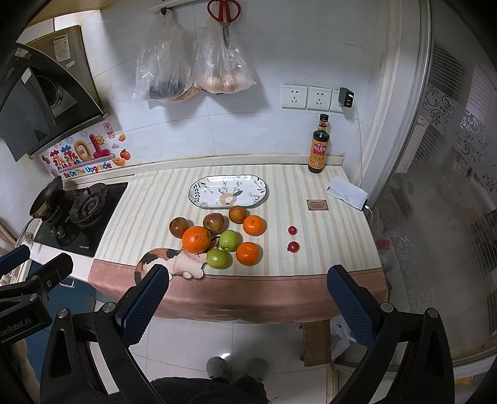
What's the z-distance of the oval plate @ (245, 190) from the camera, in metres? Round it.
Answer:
0.70 metres
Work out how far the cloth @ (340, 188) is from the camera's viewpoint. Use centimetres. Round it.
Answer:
65 centimetres
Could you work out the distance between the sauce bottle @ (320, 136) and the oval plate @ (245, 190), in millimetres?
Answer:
338 millimetres
